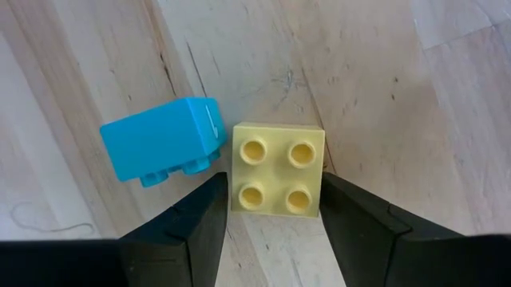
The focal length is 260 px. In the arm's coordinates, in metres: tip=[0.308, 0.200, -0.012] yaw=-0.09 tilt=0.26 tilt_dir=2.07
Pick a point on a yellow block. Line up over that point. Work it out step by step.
Yellow block: at (277, 169)
Going straight down, the gripper lands at: (279, 186)
Offset right in the image ≈ 0.001 m
Offset up in the image ≈ 0.013 m
Image right, in the arm's axes = (cos(yaw), sin(yaw)) = (cos(-0.09), sin(-0.09)) = (0.996, -0.090)
Image up, in the arm's axes = (-sin(yaw), cos(yaw)) = (0.090, 0.996)
Move = offset right × image right + offset up × image up = 0.001 × (0.996, -0.090) + 0.013 × (0.090, 0.996) = (0.002, 0.013) m
Goal = tip + move = (0.308, 0.200) + (0.002, 0.013) = (0.310, 0.213) m
Distance to move = √(0.002² + 0.013²) = 0.013 m
Lined up to begin with (within 0.02 m)? 0.013 < 0.02, so yes
